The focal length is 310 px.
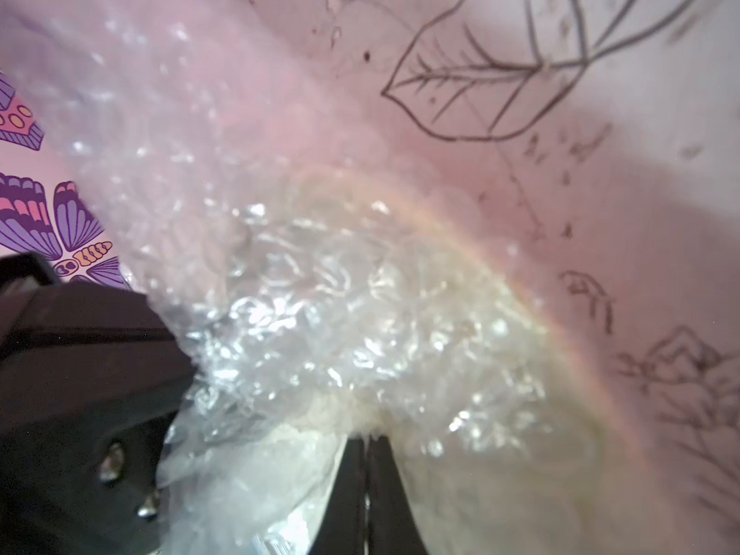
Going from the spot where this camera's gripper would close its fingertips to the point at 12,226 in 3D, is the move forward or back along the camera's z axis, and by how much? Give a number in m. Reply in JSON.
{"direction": "forward", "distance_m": 0.349}

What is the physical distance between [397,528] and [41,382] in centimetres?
7.4

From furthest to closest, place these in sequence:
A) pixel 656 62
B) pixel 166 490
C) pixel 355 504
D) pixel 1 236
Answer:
pixel 1 236
pixel 166 490
pixel 355 504
pixel 656 62

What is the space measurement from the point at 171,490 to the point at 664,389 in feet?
0.399

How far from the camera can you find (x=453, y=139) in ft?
0.217

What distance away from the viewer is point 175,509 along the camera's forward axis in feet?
0.304

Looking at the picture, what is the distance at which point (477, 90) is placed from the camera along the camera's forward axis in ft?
0.198

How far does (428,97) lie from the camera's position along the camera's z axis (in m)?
0.067

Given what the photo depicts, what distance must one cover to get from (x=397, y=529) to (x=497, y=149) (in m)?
0.072

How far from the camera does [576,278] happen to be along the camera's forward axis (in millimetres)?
58

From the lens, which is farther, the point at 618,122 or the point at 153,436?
the point at 153,436

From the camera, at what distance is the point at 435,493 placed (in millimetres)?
80

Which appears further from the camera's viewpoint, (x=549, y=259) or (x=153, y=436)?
(x=153, y=436)

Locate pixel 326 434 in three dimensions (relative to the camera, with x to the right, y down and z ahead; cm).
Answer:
(-1.3, 4.2, 9.0)

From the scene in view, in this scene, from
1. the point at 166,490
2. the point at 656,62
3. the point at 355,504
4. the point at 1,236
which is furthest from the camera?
the point at 1,236

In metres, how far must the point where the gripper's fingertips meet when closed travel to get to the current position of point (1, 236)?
0.643

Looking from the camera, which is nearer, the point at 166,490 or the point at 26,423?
the point at 26,423

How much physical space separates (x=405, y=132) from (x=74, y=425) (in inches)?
3.57

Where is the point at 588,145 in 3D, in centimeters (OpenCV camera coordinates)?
(3.6, -2.0, 5.1)

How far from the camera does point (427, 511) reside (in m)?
0.081

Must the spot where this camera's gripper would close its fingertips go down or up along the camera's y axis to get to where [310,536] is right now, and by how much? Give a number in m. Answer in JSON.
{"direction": "down", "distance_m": 0.025}

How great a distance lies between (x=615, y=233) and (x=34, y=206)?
67.9 centimetres

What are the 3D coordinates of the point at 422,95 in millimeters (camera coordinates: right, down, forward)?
(11, -37, 68)

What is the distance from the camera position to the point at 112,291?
81 millimetres

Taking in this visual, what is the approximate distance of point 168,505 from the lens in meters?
0.092

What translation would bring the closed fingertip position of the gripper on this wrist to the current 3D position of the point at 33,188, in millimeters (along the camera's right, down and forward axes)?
(-492, -170, 349)

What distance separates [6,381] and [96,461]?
0.078 ft
